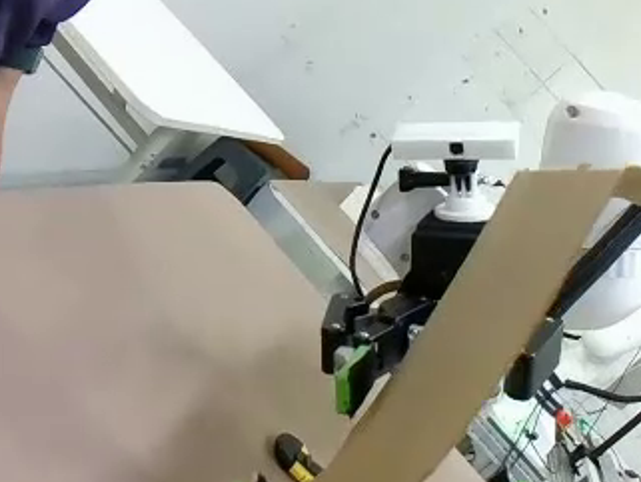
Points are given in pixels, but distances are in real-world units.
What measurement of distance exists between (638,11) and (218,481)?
311.9 cm

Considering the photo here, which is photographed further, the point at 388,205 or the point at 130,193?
the point at 130,193

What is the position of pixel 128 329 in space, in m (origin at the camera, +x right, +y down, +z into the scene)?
(-0.130, 0.058, 0.477)

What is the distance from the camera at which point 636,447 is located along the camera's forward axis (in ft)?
10.273

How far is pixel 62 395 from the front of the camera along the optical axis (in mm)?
376

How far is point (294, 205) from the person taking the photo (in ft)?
5.804

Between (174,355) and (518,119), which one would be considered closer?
(174,355)

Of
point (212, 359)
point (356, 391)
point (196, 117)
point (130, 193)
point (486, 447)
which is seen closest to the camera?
point (356, 391)

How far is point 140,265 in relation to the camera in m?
0.558

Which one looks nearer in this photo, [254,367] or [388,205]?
[388,205]

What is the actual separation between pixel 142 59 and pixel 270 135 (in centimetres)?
34.6

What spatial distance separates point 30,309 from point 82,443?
94mm

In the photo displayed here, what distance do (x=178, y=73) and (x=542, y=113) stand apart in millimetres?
2304

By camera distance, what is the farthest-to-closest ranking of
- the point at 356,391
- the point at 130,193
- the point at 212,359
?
the point at 130,193 → the point at 212,359 → the point at 356,391

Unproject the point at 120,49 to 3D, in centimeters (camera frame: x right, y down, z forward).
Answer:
(-27.8, -27.0, 96.3)

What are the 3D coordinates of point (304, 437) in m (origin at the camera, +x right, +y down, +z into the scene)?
(-0.013, 0.154, 0.556)

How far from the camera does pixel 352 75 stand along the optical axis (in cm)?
319.2

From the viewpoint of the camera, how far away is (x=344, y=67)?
3.192 m

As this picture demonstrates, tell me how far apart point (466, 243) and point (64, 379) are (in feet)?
0.805

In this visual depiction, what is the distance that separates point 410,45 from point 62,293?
2.879 meters

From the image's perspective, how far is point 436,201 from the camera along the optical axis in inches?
17.90

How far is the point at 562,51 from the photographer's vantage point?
3.000 m

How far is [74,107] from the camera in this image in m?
1.179
